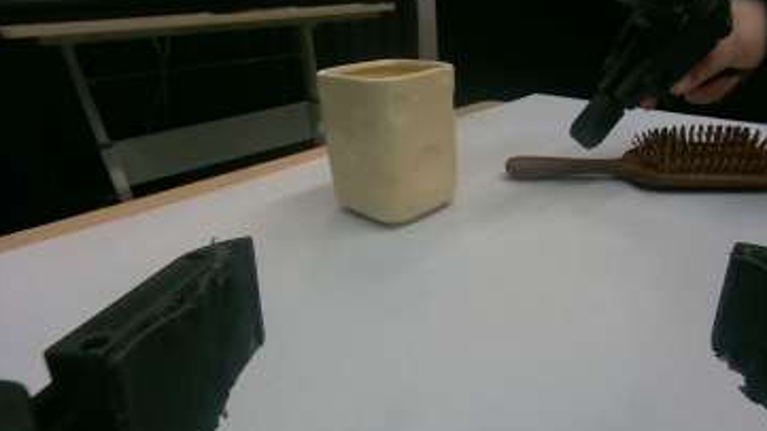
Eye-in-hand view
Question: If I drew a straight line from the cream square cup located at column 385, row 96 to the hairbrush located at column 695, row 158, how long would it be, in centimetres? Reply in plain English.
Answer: Roughly 27.2 cm.

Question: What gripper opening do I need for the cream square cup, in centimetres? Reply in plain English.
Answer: It measures about 9.9 cm.

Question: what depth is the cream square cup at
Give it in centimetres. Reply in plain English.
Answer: About 30.2 cm.

